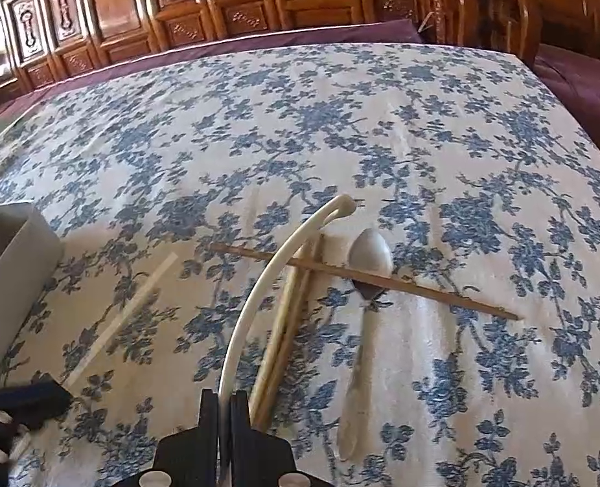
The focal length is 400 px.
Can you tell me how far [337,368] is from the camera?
212 mm

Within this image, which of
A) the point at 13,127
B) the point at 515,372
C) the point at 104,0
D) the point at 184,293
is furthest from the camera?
the point at 104,0

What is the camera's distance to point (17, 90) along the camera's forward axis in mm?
1414

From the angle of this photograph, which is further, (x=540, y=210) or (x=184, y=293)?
(x=540, y=210)

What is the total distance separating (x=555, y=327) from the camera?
8.39 inches

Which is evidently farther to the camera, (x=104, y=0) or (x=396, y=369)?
(x=104, y=0)

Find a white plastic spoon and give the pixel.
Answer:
(271, 271)

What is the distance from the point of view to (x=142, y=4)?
1185 millimetres

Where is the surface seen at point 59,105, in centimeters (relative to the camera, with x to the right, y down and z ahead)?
(-47.2, -30.5, 68.0)

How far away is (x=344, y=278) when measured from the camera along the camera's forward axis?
258 mm

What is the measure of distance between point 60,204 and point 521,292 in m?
0.44

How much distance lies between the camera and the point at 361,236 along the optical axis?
278 millimetres

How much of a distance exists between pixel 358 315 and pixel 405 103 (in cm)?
30.2

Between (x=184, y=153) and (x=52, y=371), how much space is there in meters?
0.26

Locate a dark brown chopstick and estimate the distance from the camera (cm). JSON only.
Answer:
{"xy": [362, 278], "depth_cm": 25.1}

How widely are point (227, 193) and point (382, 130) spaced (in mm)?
172

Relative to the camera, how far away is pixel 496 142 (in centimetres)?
36.6

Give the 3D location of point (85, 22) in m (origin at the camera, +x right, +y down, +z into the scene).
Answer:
(-0.773, -0.916, 1.234)

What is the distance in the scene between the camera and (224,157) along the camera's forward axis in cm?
38.8

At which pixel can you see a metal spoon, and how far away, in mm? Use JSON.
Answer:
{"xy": [362, 335], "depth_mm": 226}
